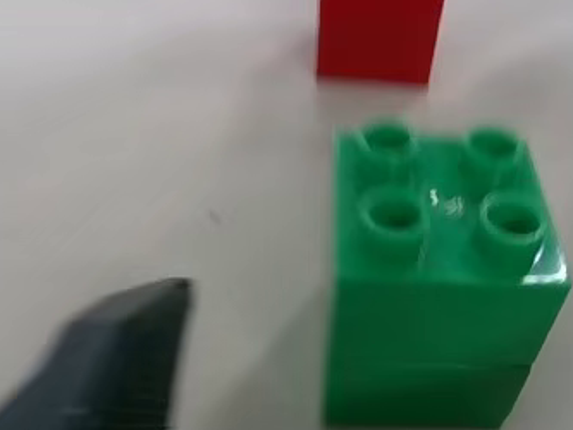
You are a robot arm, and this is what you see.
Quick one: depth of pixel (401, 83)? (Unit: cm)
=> 19.2 cm
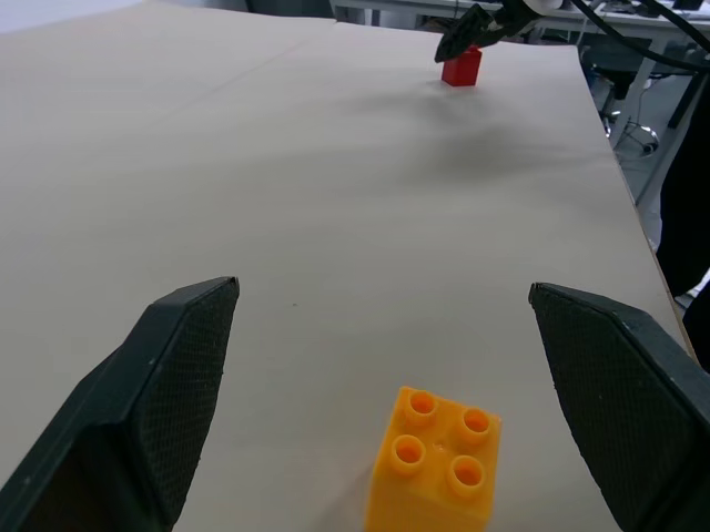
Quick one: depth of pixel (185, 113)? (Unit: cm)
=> 41.3 cm
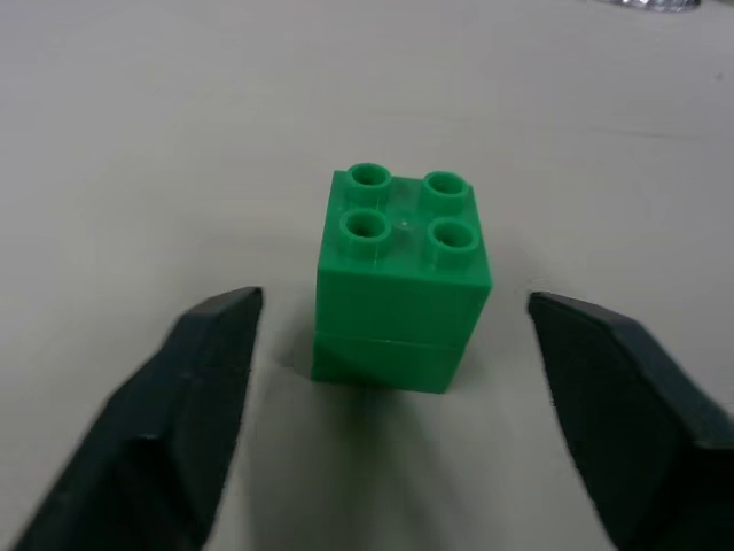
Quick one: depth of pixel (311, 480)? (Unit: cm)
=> 9.6 cm
